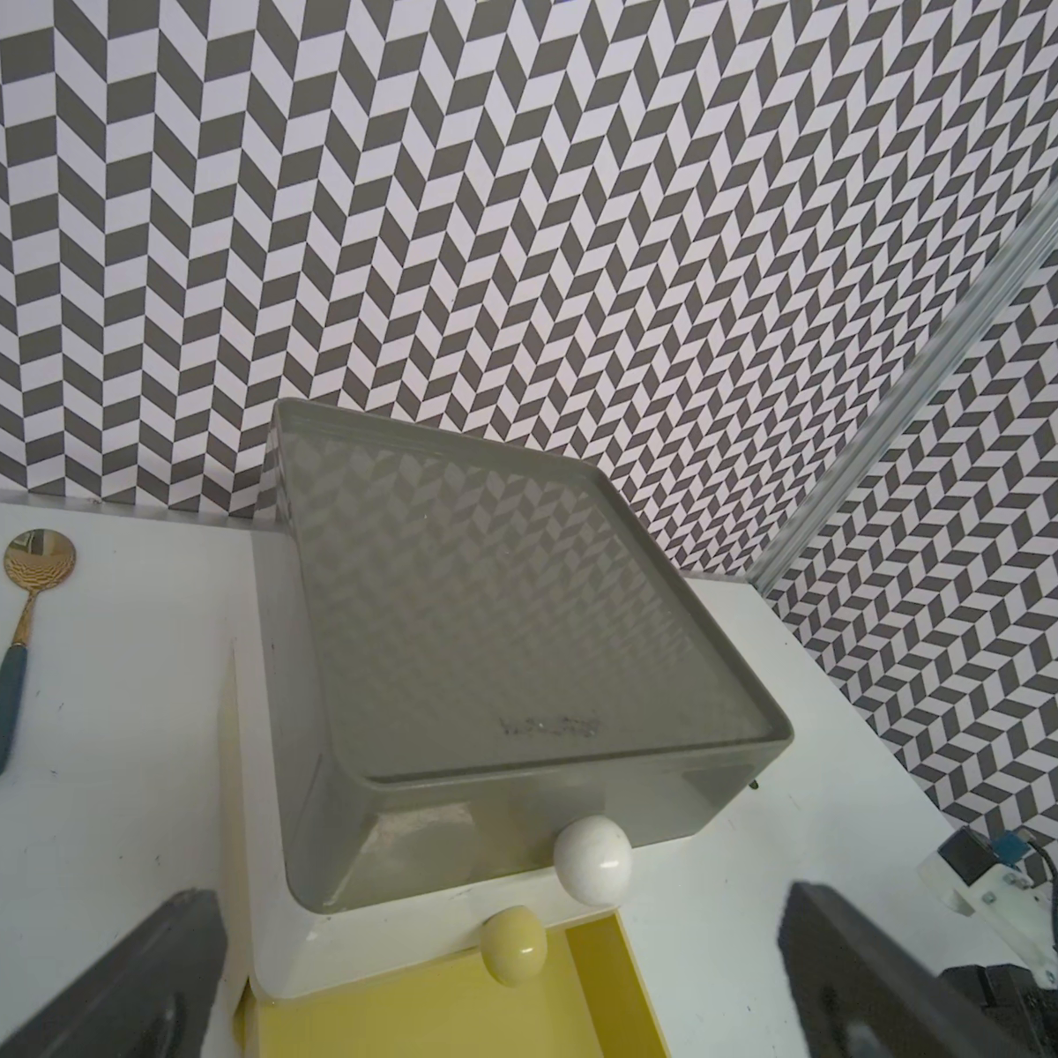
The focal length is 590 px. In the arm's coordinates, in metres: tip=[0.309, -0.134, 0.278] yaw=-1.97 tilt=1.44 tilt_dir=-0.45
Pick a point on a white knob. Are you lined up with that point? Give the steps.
White knob: at (591, 847)
Spot straight below the gripper: below the image
Error right in the image: about 0.076 m
Error up in the image: about 0.071 m
Image right, in the arm's axes = (cos(yaw), sin(yaw)) = (cos(-1.97), sin(-1.97)) = (-0.389, -0.921)
Image up, in the arm's axes = (-sin(yaw), cos(yaw)) = (0.921, -0.389)
Move = error right * image right + error up * image up = 0.076 * (-0.389, -0.921) + 0.071 * (0.921, -0.389) = (0.036, -0.098) m
Target = tip + move = (0.309, -0.134) + (0.036, -0.098) = (0.345, -0.232) m
Length of the move = sqrt(0.036^2 + (-0.098)^2) = 0.104 m
Lined up (within 0.02 m)? 0.104 >= 0.02, so no
